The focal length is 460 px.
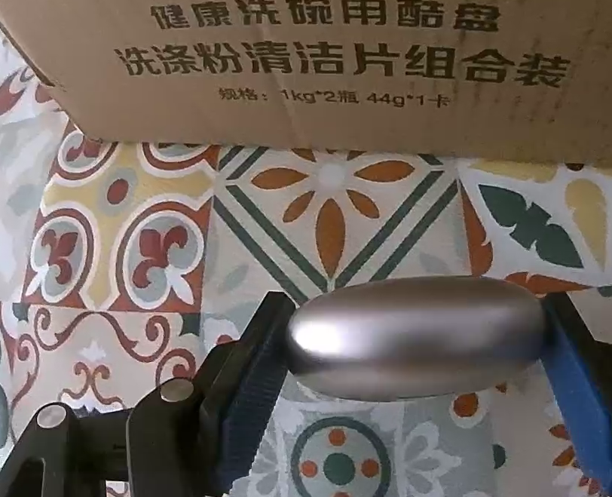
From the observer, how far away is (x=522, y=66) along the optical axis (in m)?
0.10

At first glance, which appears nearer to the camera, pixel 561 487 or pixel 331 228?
pixel 561 487

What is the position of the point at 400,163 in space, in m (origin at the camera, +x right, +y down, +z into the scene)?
(0.034, -0.031, 0.163)

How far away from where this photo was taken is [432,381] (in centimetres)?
9.8

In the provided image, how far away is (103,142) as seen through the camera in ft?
0.65

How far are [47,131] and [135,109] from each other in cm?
8.5

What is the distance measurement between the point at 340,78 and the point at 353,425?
0.338 ft

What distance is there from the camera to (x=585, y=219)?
14.0cm

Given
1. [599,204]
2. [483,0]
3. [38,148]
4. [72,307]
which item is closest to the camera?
[483,0]

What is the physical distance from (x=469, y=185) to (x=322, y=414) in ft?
0.30

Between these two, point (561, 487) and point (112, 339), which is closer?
point (561, 487)

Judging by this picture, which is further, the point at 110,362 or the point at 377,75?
the point at 110,362

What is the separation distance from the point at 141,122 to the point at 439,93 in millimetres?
115

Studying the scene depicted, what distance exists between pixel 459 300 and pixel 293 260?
0.07 metres

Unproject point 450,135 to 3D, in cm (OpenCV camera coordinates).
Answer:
(4.7, -3.7, 14.5)

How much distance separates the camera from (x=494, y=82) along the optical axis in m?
0.12

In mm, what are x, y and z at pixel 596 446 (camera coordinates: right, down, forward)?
(47, 37, 64)

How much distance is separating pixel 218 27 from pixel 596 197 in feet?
0.46

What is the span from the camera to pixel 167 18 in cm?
11.4

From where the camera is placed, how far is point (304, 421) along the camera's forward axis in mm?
137

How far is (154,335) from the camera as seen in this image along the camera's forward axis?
158mm

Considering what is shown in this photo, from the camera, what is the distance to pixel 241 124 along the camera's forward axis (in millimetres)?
161

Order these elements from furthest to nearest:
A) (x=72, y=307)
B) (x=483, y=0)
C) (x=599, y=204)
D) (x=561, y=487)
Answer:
(x=72, y=307) > (x=599, y=204) > (x=561, y=487) > (x=483, y=0)
